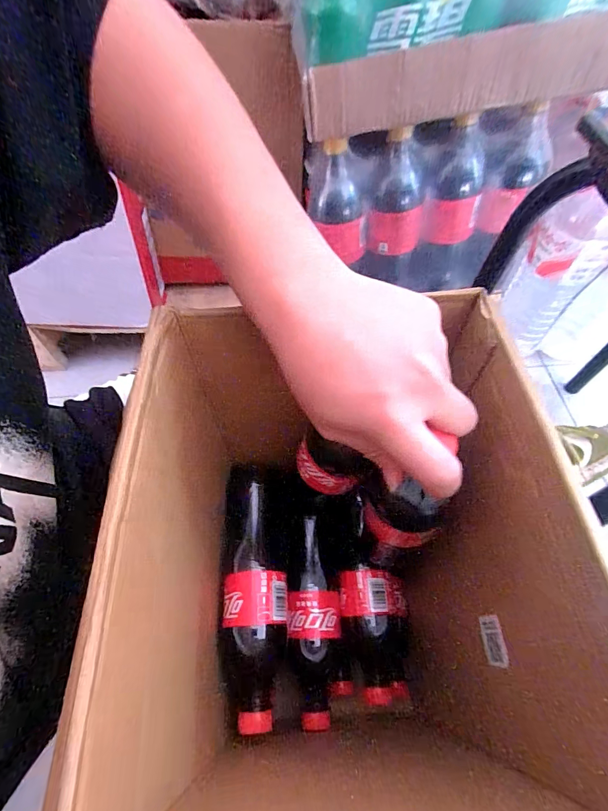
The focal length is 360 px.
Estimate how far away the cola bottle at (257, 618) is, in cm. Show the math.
Edges: (254, 465), (252, 736)
Actual size ≈ 26.8 cm
Size in the image = sqrt((254 - 252)^2 + (736 - 465)^2) = 271 px
Distance from the camera = focal length * actual size / size in the image = 360 * 26.8 / 271 = 35.6 cm
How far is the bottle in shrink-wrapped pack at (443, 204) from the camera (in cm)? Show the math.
Edges: (475, 113), (431, 290)
Actual size ≈ 25.7 cm
Size in the image = sqrt((475 - 431)^2 + (290 - 113)^2) = 182 px
Distance from the camera = focal length * actual size / size in the image = 360 * 25.7 / 182 = 50.8 cm
